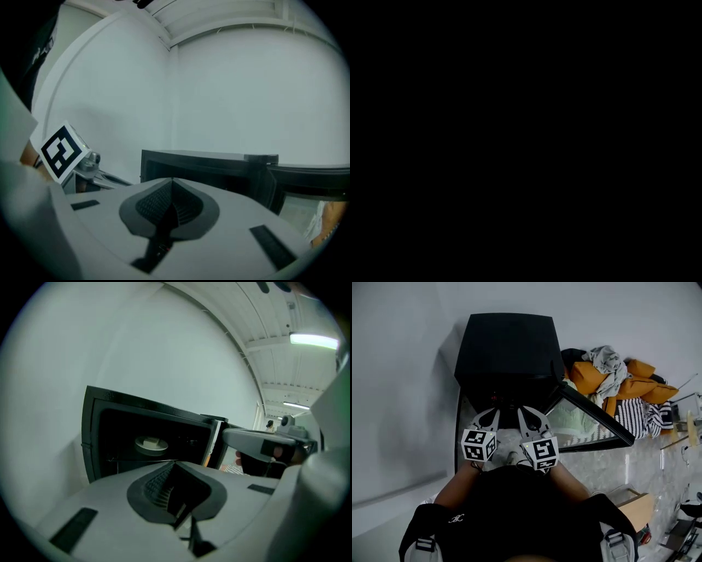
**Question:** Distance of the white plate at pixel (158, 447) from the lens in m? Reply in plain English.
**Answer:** I'd estimate 0.326 meters.

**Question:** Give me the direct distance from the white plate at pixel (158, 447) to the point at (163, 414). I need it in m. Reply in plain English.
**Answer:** They're about 0.197 meters apart.

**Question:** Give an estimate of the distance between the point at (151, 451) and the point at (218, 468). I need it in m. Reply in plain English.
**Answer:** My estimate is 0.247 meters.

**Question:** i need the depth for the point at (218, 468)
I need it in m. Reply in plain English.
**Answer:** 0.242 meters or so.

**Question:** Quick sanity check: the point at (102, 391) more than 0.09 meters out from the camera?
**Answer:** Yes

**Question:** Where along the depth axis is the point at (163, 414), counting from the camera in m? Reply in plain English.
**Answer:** I'd estimate 0.177 meters.

